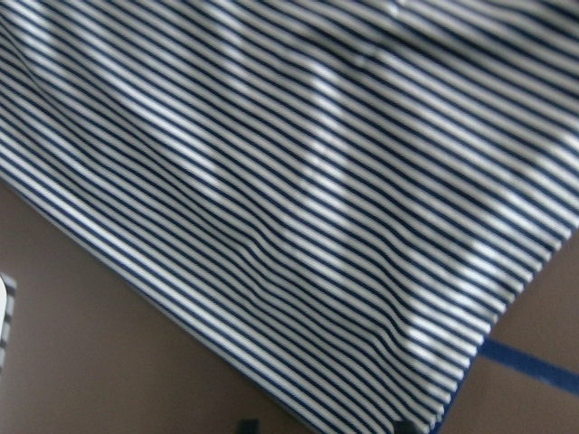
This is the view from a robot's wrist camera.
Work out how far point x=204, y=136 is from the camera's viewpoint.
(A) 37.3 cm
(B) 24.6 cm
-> B
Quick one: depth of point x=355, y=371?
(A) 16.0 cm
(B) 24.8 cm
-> B
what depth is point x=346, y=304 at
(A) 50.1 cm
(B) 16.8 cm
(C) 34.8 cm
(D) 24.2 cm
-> D
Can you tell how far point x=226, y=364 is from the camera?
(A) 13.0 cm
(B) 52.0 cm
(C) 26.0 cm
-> C
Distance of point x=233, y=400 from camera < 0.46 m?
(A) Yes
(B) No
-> A
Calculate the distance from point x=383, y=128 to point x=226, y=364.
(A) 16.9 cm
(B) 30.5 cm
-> A
